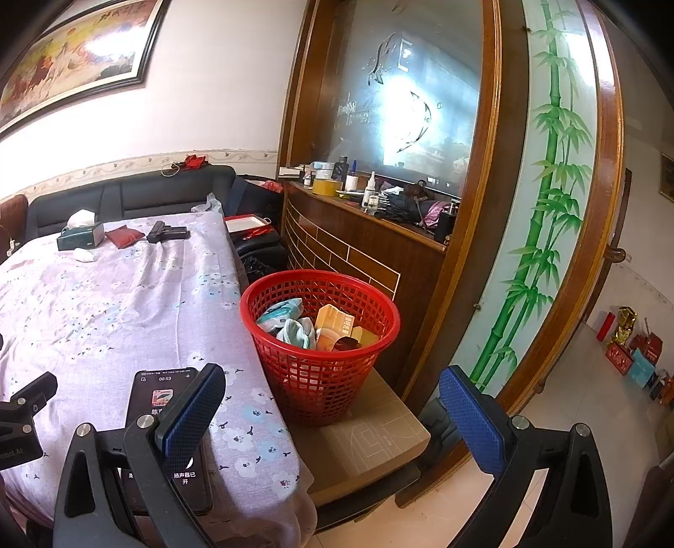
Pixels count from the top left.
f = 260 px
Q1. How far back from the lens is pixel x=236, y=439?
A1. 18.4 cm

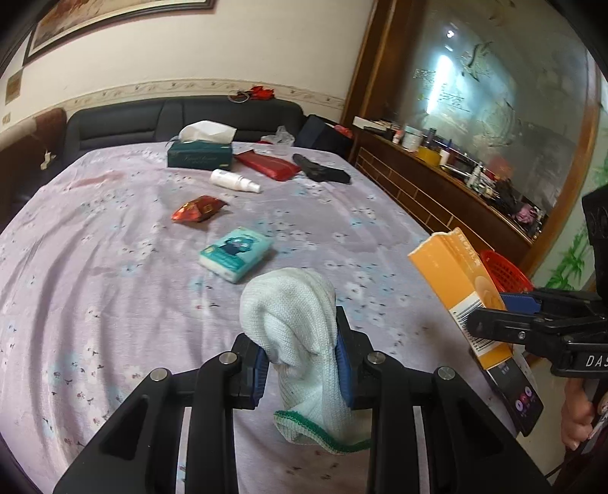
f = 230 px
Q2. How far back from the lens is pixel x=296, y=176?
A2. 50.9 cm

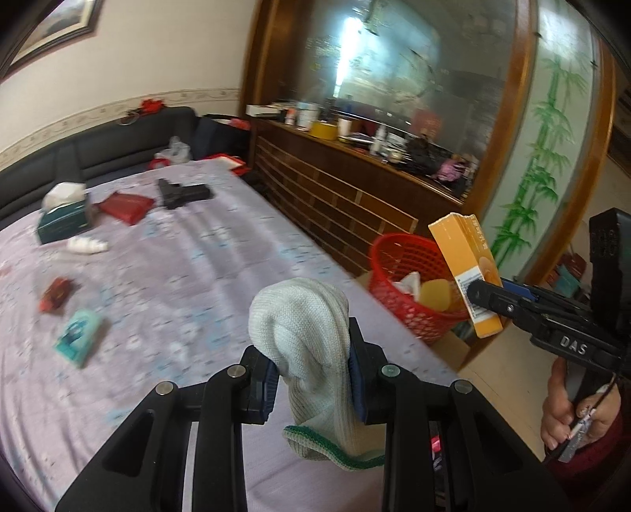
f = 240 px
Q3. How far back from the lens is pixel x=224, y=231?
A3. 39.8 cm

